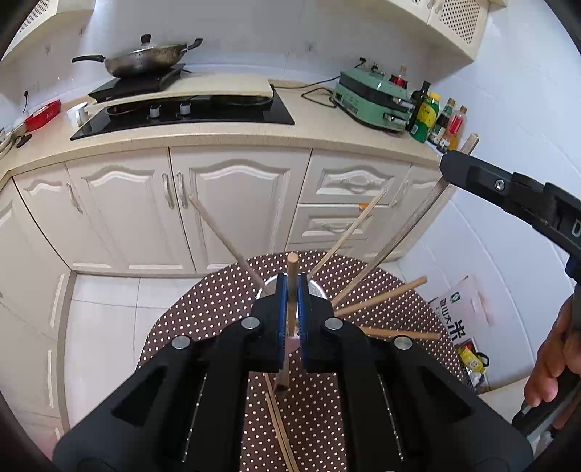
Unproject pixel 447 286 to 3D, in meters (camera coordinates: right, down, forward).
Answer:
(0.826, 0.331, 0.950)

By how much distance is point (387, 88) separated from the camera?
0.644 metres

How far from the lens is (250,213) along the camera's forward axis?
75.7 cm

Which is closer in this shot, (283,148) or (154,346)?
(154,346)

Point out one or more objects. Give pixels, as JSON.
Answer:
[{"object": "pink cup", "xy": [292, 344]}]

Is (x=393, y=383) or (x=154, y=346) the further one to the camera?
(x=154, y=346)

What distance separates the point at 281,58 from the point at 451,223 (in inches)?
45.87

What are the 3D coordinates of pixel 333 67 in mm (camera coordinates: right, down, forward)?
(204, -774, 895)

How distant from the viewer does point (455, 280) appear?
2.942ft

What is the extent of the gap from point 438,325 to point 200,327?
43.6 centimetres

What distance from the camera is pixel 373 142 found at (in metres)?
0.655

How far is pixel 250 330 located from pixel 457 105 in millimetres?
1217

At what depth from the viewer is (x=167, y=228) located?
72.5 centimetres

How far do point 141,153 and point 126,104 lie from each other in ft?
0.810

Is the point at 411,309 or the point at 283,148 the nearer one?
the point at 411,309

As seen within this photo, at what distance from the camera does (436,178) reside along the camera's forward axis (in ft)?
2.623

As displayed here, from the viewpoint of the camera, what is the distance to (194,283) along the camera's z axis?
102.2 cm

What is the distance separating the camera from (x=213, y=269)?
3.226 feet
